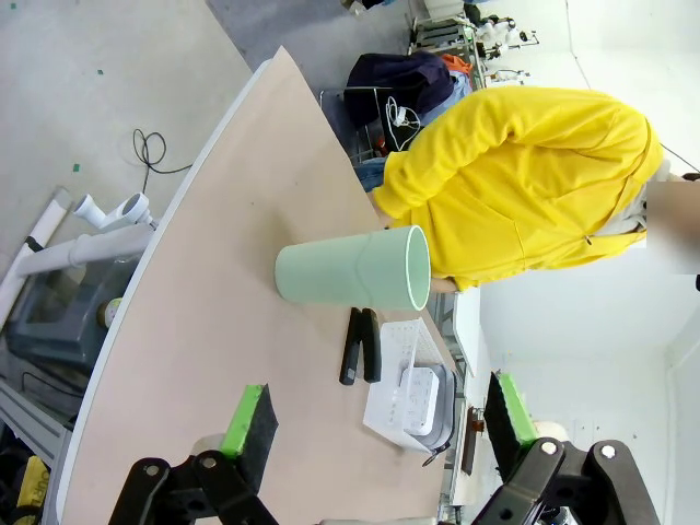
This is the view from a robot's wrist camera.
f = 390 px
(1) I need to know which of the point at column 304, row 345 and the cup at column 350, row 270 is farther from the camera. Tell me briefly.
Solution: the point at column 304, row 345
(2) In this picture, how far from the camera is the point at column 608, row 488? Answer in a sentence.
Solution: It's about 7.6 cm away.
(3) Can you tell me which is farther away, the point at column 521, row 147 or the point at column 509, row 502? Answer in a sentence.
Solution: It's the point at column 521, row 147.
